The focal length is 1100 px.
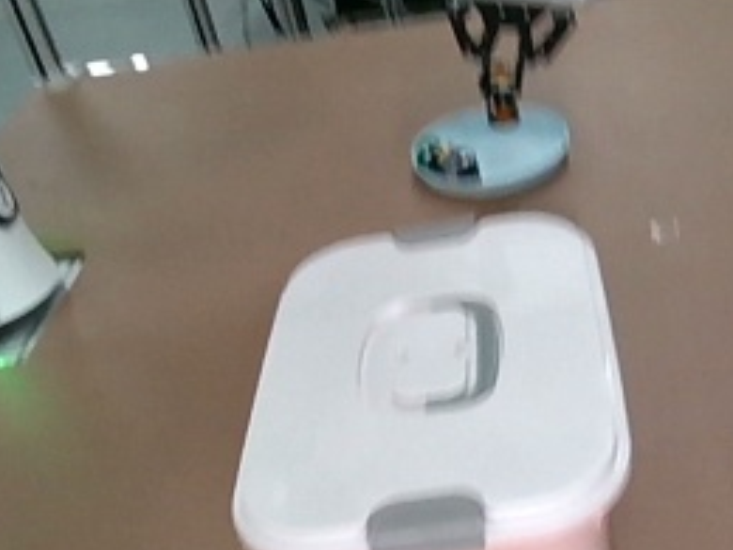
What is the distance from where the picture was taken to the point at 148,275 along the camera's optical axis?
1228 mm

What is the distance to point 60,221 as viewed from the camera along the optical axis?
1.39m

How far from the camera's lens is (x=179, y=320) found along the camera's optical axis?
1.14m

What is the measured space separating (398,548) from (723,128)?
80.2 cm

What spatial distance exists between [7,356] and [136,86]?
2.239 feet

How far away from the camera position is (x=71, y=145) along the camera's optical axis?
5.195 feet

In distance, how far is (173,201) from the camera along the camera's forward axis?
53.90 inches

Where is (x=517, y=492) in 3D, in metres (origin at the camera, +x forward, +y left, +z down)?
(0.605, -0.085, 0.123)

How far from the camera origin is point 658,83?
1.36 m

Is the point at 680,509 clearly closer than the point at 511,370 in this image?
No

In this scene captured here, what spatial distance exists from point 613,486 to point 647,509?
0.600ft

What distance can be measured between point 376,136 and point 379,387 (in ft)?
2.39

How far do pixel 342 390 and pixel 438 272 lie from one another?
0.14 m

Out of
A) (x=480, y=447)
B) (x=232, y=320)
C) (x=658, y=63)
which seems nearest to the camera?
(x=480, y=447)

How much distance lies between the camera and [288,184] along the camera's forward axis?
52.72 inches

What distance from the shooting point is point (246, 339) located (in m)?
1.08

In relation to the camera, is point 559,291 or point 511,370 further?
point 559,291

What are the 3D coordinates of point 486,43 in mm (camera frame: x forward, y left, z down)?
(1091, -121, -228)

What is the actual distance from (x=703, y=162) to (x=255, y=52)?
0.82 m

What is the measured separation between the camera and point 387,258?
2.794ft

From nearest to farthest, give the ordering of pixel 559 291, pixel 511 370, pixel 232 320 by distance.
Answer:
pixel 511 370, pixel 559 291, pixel 232 320

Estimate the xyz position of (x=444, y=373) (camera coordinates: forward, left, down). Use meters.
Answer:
(0.711, -0.052, 0.065)

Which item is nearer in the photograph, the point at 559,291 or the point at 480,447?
the point at 480,447
